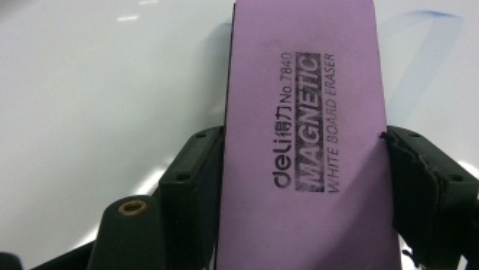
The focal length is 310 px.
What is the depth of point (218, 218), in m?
0.079
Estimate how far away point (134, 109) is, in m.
0.123
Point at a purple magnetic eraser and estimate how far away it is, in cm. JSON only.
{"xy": [309, 250], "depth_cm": 7.6}
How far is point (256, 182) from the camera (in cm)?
8.0
